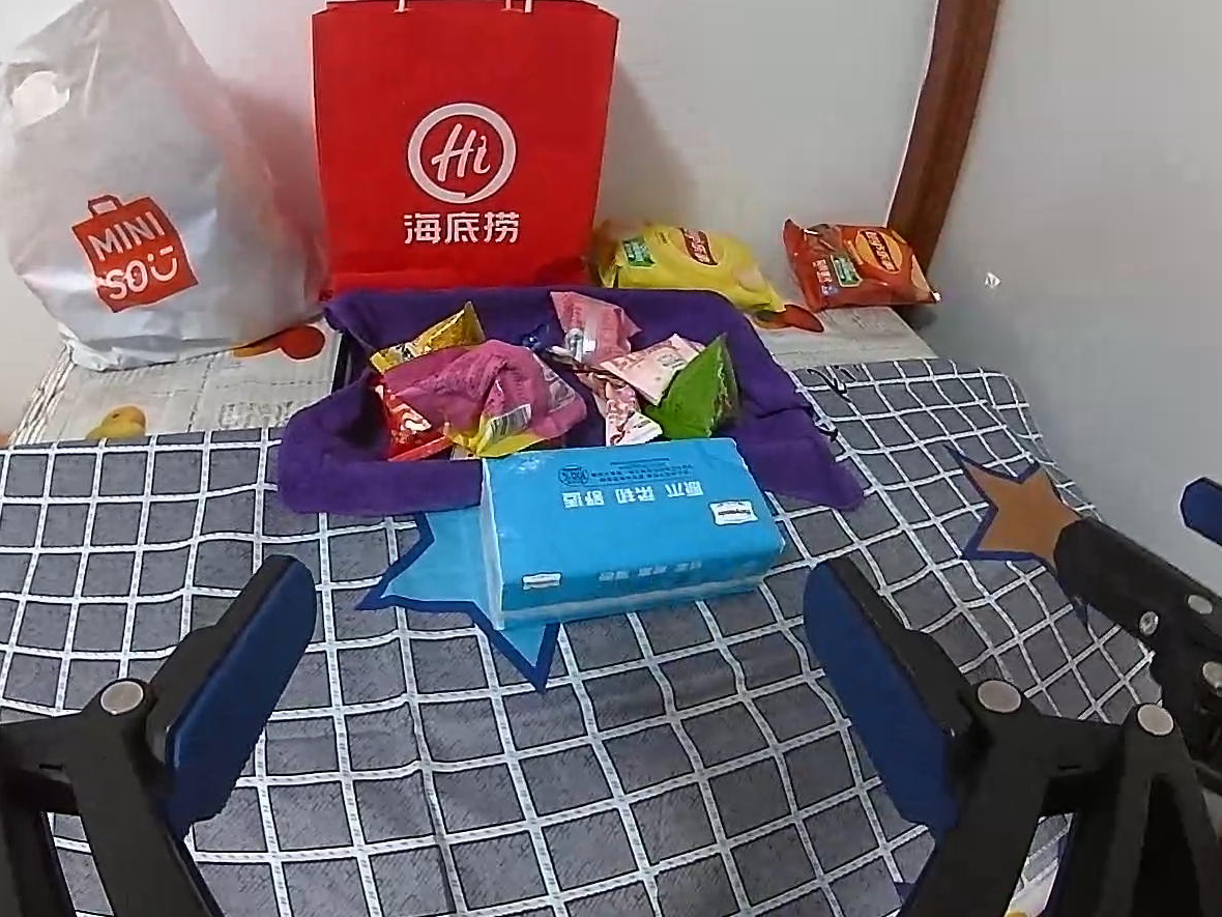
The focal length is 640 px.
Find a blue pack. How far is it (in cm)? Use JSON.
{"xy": [579, 528], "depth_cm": 32.0}
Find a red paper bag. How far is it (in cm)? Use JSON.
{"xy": [458, 113], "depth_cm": 45.1}
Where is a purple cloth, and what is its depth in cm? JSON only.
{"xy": [331, 459], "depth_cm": 36.3}
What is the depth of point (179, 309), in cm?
44.8
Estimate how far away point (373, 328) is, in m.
0.516
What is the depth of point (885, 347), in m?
0.609
